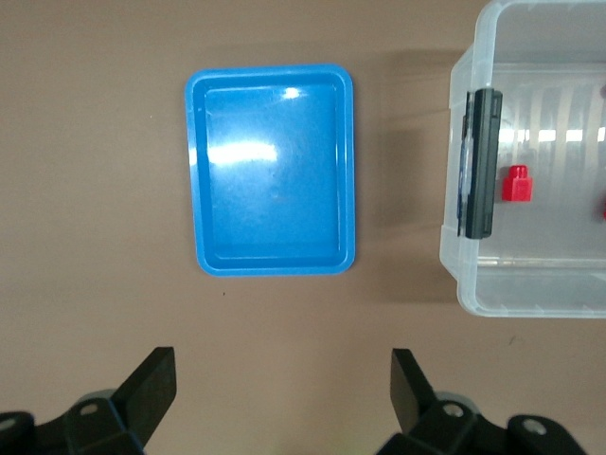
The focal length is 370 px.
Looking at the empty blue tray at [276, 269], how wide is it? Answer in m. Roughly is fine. 0.27
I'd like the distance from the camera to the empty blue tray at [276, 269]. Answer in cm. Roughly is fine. 62
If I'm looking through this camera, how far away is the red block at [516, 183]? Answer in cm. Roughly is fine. 57
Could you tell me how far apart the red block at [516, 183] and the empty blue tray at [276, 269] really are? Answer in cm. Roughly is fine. 41
